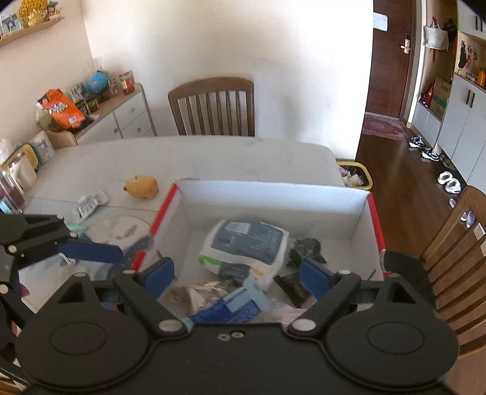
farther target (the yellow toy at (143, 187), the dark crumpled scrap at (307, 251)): The yellow toy
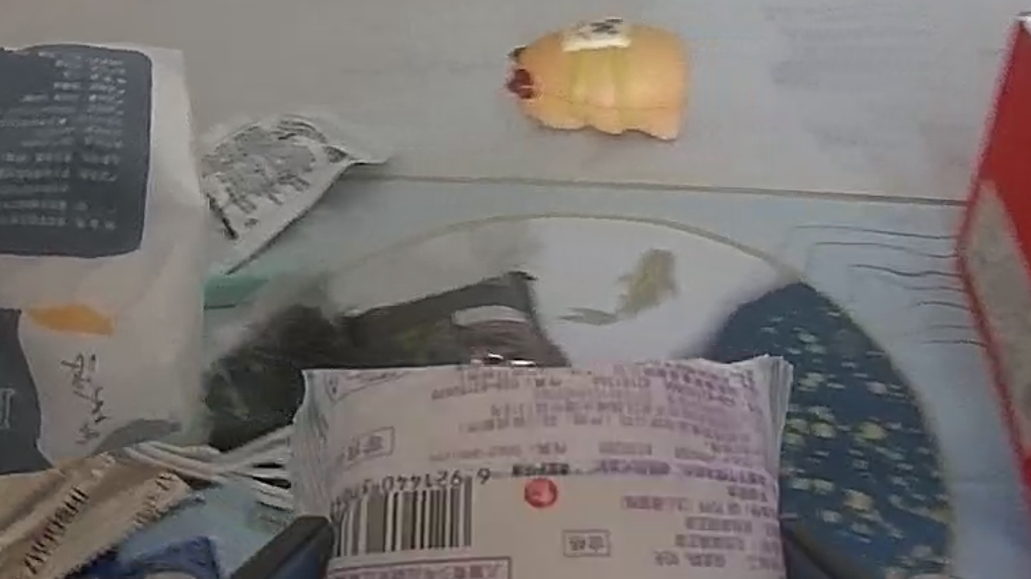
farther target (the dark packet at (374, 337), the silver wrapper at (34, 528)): The dark packet
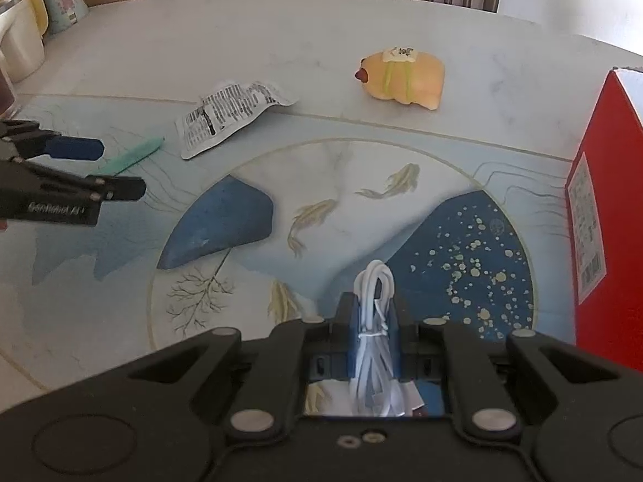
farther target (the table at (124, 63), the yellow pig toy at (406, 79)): The table
